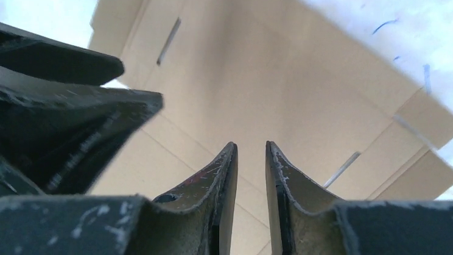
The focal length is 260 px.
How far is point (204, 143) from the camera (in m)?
0.262
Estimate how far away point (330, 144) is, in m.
0.235
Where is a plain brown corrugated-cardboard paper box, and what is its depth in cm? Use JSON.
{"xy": [262, 77], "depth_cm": 23.5}
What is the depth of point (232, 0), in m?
0.226
